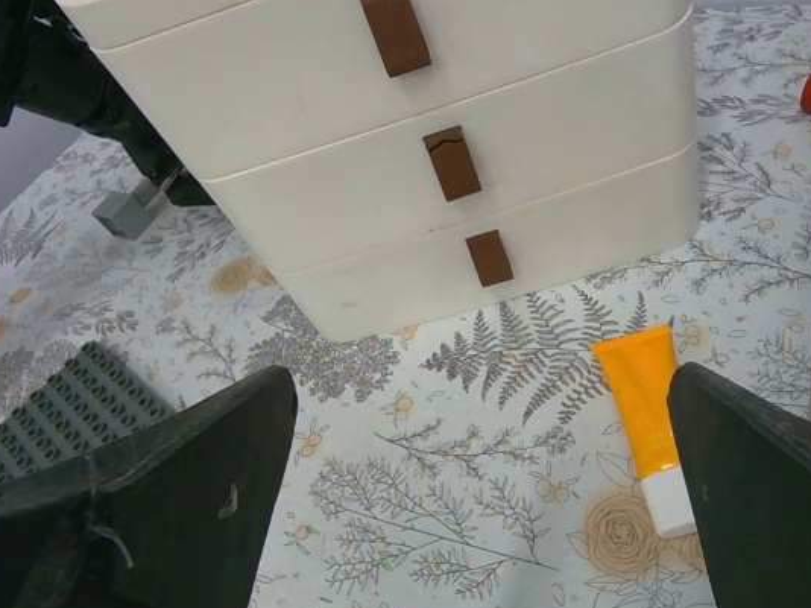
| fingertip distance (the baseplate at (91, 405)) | 431 mm |
